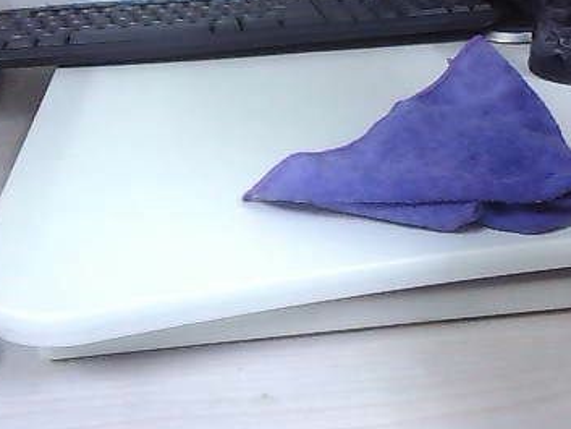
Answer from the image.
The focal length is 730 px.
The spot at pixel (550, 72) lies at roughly 0.549 m from the camera.
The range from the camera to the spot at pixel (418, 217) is 0.367 m.
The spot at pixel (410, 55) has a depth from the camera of 0.603 m.
